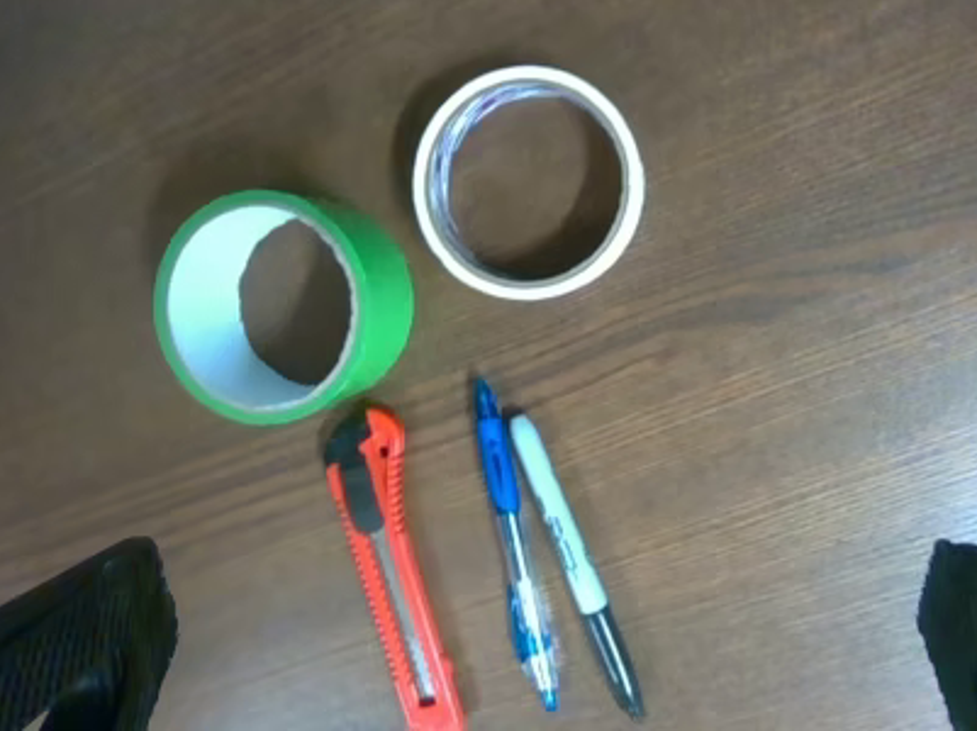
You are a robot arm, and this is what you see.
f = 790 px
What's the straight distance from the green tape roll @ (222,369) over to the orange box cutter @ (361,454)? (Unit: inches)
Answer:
2.7
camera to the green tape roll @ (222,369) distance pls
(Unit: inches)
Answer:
12.7
